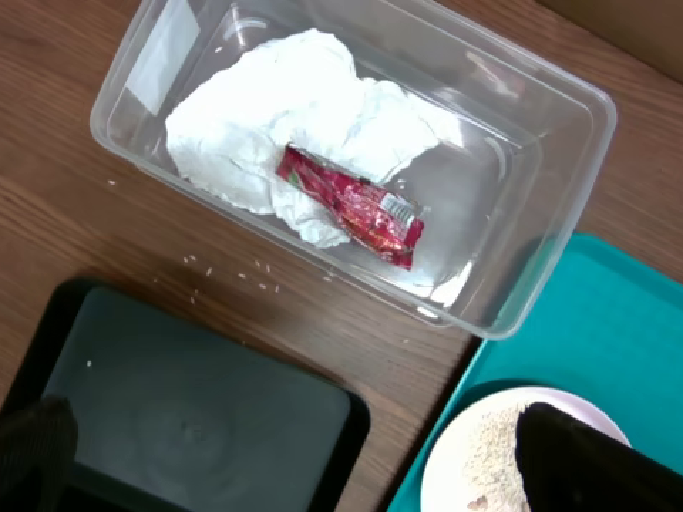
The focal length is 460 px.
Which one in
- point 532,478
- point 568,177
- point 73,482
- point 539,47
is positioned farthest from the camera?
point 539,47

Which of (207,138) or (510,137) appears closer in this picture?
(207,138)

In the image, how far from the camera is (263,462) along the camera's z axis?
39.1 cm

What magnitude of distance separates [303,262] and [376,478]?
199 mm

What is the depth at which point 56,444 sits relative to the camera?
0.083 m

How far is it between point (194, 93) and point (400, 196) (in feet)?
0.634

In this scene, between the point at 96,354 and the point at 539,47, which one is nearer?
the point at 96,354

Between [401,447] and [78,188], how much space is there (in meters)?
0.362

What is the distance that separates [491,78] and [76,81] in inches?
13.72

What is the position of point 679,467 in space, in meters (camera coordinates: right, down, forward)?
(0.298, 0.188, 0.434)

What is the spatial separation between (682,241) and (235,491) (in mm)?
457

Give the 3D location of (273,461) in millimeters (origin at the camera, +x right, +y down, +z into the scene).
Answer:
(-59, 177, 392)

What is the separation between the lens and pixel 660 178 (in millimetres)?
443

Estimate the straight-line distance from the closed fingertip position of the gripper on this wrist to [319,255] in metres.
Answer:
0.260

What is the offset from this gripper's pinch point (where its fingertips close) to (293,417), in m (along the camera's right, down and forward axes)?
(-0.032, 0.105, 0.301)

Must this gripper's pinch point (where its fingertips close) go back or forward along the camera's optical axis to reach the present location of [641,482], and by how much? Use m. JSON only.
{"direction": "back", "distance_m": 0.027}

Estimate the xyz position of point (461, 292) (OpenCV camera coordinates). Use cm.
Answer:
(10.5, 3.2, 41.9)

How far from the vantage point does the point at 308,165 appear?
0.370 meters

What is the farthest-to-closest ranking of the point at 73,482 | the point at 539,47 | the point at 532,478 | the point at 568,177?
the point at 539,47
the point at 73,482
the point at 568,177
the point at 532,478

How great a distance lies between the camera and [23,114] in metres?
0.380

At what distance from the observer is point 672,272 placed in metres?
0.441

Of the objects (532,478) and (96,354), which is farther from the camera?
(96,354)

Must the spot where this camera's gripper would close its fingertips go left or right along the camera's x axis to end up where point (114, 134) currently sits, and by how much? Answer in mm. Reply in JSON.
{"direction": "left", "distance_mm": 149}

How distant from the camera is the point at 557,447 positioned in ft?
0.281

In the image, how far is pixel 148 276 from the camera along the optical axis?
0.388m

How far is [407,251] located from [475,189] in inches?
3.45

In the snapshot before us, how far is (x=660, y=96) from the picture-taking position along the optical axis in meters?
0.446
